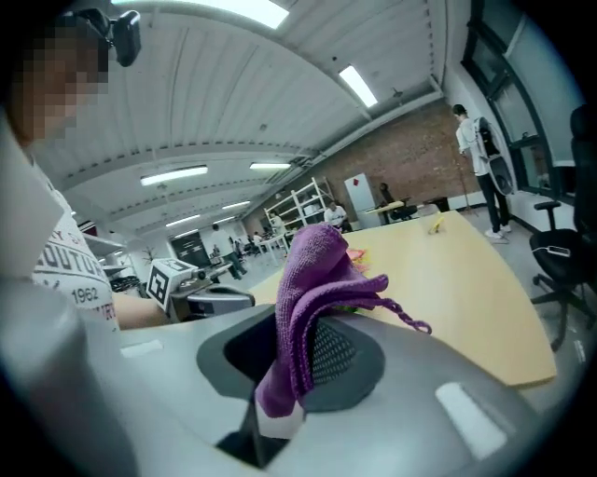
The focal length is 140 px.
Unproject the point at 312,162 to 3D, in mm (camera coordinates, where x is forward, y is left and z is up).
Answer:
(4330, -629, 2466)

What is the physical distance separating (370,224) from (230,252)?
162.17 inches

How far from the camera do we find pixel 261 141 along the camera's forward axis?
282.3cm

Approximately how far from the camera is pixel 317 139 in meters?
3.539

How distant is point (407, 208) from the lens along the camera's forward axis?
8.540 ft

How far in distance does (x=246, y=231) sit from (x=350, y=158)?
5.083 metres

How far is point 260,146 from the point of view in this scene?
2930 millimetres

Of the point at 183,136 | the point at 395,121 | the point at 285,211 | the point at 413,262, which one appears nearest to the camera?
the point at 413,262

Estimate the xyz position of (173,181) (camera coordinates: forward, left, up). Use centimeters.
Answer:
(267.8, 291.1, 135.4)

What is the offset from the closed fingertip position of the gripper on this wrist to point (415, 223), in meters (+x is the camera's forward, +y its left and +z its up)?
(0.597, -0.751, 0.137)

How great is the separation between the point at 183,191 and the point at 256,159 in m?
2.349

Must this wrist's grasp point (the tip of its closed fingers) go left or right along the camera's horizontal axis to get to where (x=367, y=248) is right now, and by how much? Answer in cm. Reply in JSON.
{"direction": "right", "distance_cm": 40.3}

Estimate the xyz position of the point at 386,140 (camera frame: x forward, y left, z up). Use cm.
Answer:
(280.9, -237.7, 248.4)

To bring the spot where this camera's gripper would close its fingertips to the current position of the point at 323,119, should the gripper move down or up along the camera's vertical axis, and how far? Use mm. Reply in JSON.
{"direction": "up", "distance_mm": 2760}

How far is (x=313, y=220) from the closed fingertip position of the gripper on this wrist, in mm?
5128

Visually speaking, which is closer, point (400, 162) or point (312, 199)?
point (400, 162)

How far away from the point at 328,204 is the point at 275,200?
232.6cm

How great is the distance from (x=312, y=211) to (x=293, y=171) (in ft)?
5.258

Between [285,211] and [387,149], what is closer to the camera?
[387,149]

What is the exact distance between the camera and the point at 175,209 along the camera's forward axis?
13.197 ft

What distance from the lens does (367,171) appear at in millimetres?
3480

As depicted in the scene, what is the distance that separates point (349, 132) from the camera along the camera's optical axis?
3.414 metres

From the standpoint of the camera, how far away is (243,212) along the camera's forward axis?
624.4 centimetres

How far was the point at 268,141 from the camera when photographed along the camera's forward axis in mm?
2918

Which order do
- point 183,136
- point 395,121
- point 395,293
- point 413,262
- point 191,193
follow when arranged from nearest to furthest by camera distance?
point 395,293, point 413,262, point 183,136, point 395,121, point 191,193

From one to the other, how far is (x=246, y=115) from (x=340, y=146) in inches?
106.52

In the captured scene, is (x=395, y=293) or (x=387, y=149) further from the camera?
(x=387, y=149)
